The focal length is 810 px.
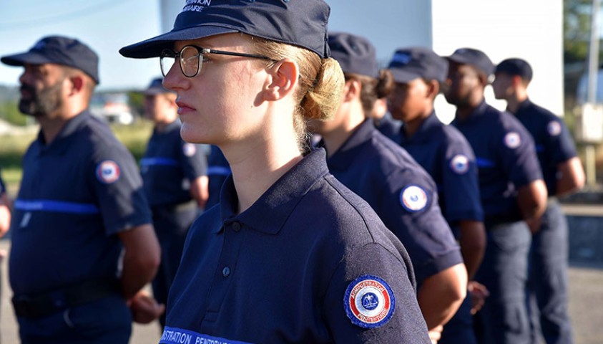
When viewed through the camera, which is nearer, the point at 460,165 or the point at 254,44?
the point at 254,44

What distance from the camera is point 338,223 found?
1.66 meters

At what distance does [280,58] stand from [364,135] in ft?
4.53

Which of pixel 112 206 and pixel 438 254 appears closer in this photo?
pixel 438 254

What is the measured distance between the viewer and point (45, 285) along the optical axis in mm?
3578

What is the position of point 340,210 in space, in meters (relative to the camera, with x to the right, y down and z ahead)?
(0.08, 0.08, 1.70)

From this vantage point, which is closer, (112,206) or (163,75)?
(163,75)

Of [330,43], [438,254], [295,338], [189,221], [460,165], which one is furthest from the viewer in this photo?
[189,221]

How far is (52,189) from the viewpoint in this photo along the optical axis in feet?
12.0

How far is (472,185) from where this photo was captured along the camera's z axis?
3.96m

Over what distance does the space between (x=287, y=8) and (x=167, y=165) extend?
547 cm

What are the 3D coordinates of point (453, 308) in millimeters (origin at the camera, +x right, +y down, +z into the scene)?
(541, 487, 2896)

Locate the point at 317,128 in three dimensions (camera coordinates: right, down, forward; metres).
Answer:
(0.06, -0.17, 3.16)

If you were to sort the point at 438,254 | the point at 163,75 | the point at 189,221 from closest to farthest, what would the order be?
the point at 163,75, the point at 438,254, the point at 189,221

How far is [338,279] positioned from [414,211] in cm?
132

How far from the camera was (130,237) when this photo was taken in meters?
3.69

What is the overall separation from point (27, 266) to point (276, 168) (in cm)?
214

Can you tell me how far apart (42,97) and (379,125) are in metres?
3.21

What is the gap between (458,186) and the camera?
154 inches

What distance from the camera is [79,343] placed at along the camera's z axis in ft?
11.8

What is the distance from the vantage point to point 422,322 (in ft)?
5.52

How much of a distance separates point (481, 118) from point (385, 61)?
1.88 meters

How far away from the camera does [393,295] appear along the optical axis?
1618mm
